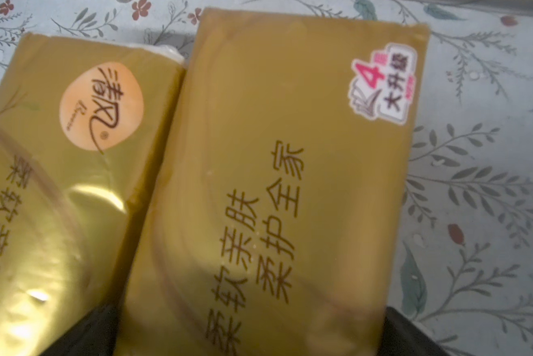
Question: If you're looking at the sticker at 383,84 in the image and want to look at the gold tissue pack at 31,256 next, which way do you shift your gaze, left or right?
[A] left [B] right
Answer: [A] left

Question: If a tape measure were stretched from the gold tissue pack at 31,256 to the sticker at 383,84, which way would it unroll in the image, left or right?
[A] left [B] right
Answer: [B] right

